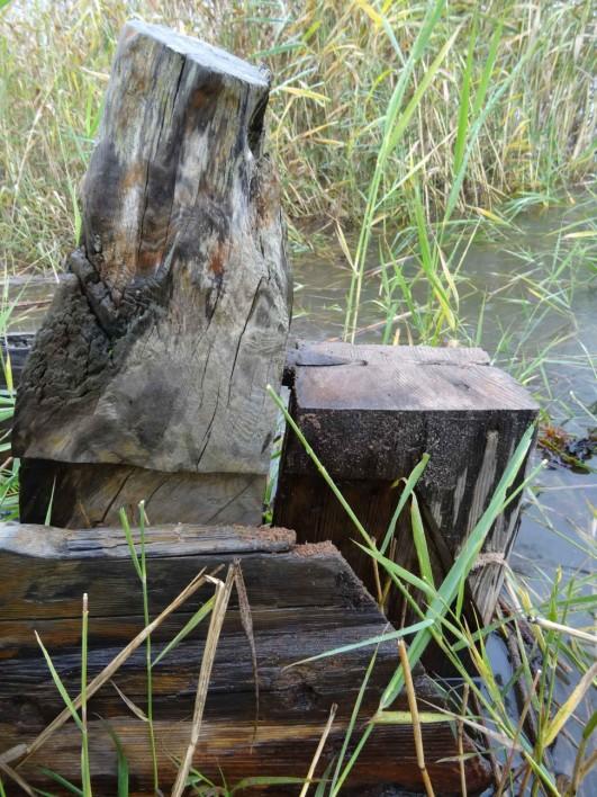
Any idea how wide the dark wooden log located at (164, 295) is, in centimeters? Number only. 25.6
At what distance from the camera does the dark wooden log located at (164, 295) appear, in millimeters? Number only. 1259
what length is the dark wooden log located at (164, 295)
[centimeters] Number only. 55.0
